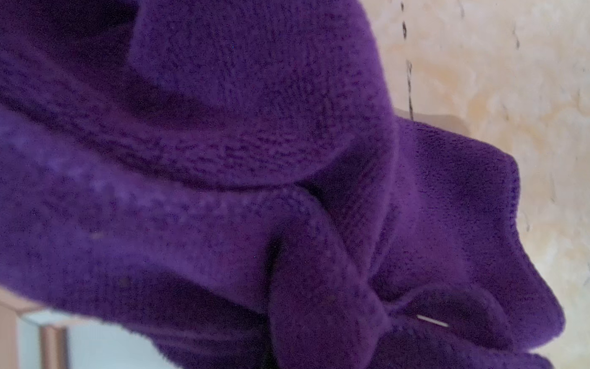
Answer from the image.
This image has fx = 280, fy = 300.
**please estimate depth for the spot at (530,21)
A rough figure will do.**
Roughly 17 cm

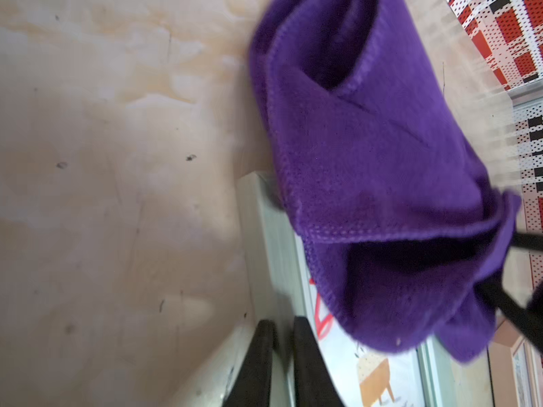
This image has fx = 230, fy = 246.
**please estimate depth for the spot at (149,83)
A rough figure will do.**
Roughly 9 cm

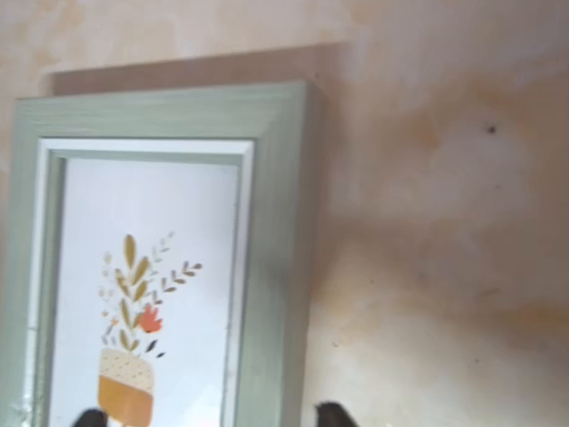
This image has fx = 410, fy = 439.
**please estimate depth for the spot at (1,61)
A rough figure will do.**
Roughly 21 cm

